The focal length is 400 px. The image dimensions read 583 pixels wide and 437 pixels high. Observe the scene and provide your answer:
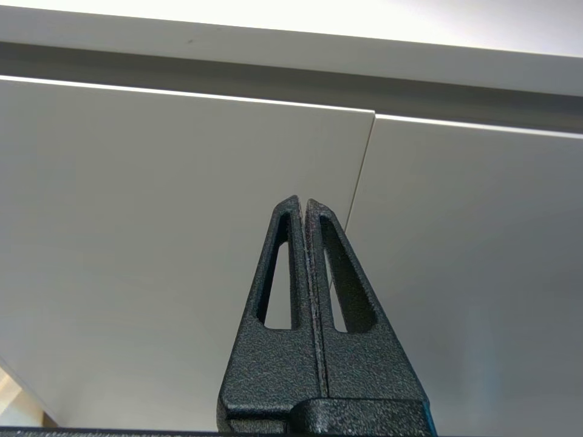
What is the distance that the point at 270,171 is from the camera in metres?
0.236

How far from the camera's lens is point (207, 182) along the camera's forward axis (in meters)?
0.244

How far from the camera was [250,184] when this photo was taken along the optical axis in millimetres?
243

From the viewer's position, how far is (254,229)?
0.273 metres
